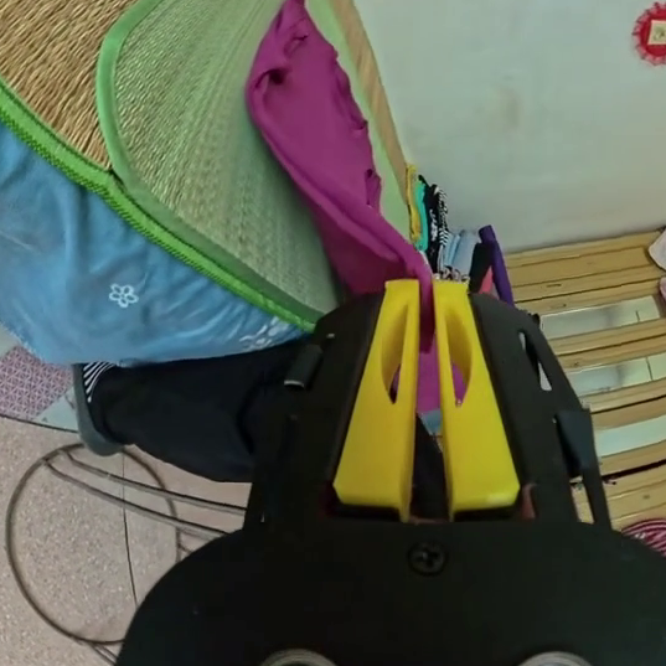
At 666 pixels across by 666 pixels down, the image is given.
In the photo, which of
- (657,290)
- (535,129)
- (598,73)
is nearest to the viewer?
(598,73)

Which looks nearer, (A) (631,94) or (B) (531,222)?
(A) (631,94)

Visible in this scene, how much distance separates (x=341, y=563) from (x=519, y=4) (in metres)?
1.474

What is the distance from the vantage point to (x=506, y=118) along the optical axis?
124.4 centimetres

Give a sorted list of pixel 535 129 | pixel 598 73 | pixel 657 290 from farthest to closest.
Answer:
pixel 657 290 > pixel 535 129 > pixel 598 73

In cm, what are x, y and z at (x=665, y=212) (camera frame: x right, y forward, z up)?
(242.1, 169.4, 87.1)

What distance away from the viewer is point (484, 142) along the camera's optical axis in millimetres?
1395

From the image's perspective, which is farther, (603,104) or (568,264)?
(568,264)

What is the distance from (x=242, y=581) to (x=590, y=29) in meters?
1.646

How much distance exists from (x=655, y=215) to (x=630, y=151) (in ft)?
2.966

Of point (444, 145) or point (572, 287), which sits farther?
point (572, 287)

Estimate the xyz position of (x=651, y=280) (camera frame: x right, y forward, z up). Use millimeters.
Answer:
(2306, 1829, 341)

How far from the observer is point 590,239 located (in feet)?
6.908

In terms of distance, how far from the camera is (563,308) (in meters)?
2.053

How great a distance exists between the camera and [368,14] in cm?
90.3

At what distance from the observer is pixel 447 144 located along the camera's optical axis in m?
1.444

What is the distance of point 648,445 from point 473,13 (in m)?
2.588

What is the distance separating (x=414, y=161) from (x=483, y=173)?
1.251ft

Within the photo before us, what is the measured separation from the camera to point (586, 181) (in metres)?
1.549

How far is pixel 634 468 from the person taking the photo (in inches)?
61.79

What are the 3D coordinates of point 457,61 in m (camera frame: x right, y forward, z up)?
(0.414, 1.024, 1.037)

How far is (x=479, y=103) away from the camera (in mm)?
1194

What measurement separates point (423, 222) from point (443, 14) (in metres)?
0.892
